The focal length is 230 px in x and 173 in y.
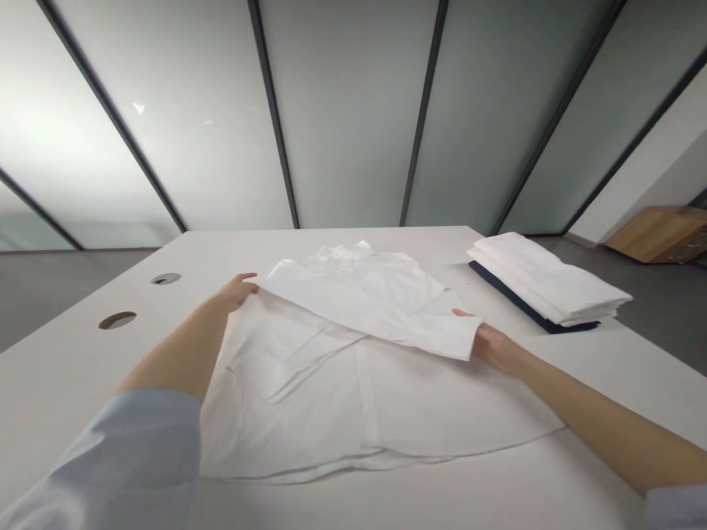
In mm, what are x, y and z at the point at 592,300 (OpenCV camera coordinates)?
(432, 85, 408)

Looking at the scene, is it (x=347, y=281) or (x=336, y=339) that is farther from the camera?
(x=347, y=281)

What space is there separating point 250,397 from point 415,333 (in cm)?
29.2

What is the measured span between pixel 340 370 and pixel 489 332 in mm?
253

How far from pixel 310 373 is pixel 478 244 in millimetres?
578

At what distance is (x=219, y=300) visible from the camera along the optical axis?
0.407 m

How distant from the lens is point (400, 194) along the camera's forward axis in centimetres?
202.4

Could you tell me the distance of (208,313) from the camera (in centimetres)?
37.5

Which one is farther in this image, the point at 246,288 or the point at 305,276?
the point at 305,276

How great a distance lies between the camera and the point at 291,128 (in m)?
1.574

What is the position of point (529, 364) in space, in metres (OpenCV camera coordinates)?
(0.252, 0.190, 0.323)

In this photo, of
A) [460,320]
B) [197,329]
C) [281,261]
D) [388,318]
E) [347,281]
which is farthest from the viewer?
[281,261]

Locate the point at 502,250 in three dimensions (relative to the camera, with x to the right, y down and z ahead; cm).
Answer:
(37.1, -4.7, 56.5)

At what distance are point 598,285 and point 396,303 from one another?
37.7 cm

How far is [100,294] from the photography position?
0.612 m

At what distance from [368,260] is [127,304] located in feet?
2.082

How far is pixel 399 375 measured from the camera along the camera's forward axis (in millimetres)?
373

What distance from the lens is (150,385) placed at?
0.251m

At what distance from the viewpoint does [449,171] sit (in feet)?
6.124

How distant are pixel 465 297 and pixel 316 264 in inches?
16.55

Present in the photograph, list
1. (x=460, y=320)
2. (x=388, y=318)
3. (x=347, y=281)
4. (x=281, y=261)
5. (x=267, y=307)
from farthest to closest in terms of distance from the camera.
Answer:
(x=281, y=261) → (x=347, y=281) → (x=267, y=307) → (x=388, y=318) → (x=460, y=320)

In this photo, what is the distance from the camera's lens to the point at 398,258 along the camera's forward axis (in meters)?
0.732

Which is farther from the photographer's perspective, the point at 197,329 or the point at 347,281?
the point at 347,281
